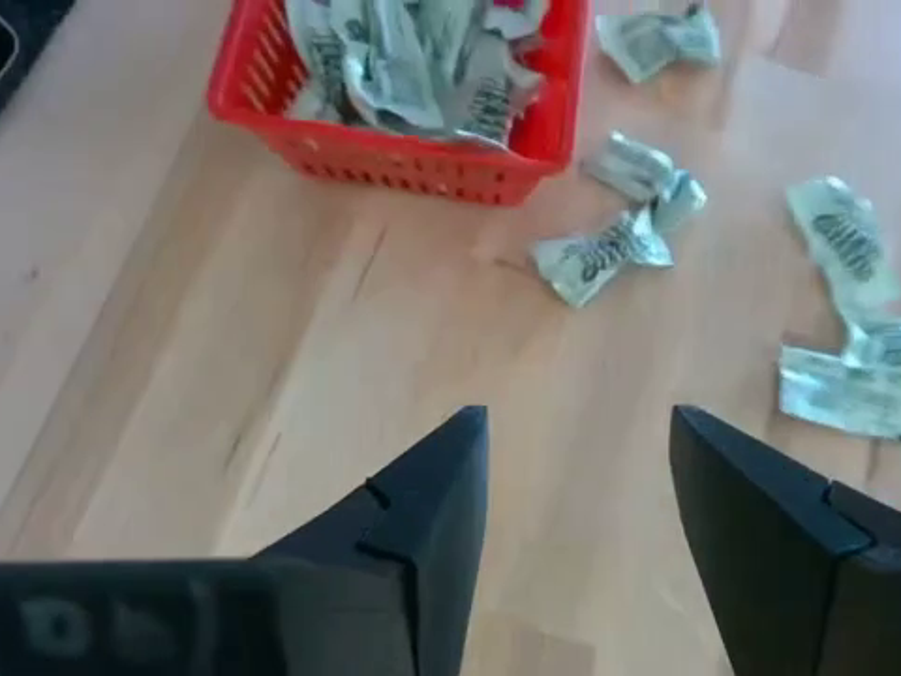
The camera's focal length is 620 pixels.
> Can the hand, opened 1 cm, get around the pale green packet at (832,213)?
No
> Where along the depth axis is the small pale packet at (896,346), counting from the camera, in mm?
About 246 mm
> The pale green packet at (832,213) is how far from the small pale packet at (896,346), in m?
About 0.062 m
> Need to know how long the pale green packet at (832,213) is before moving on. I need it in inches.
About 2.4 in
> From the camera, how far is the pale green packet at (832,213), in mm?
About 261 mm
